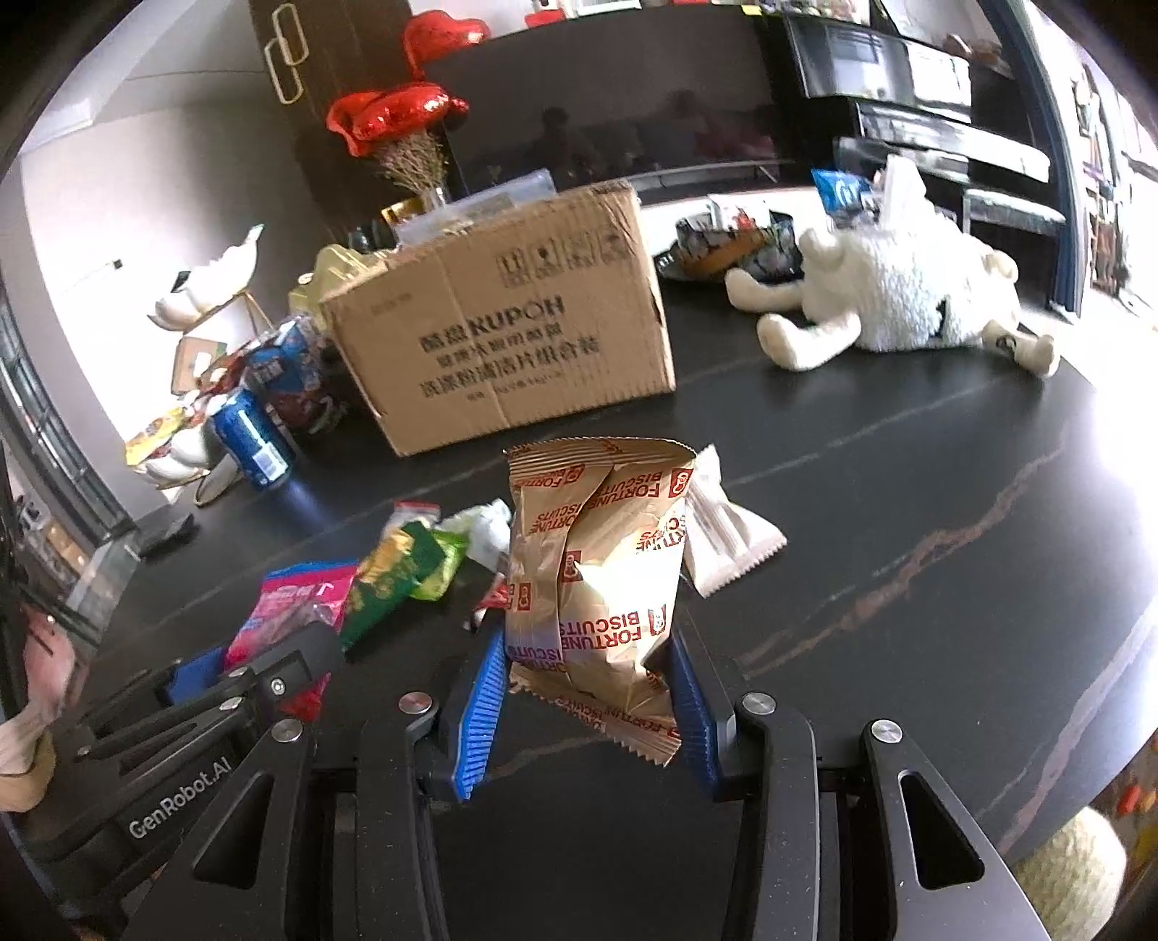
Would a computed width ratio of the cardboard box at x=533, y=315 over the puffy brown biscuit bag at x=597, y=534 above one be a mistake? No.
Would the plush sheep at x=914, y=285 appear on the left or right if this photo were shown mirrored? Left.
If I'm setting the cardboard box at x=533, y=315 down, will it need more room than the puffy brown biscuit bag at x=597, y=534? Yes.
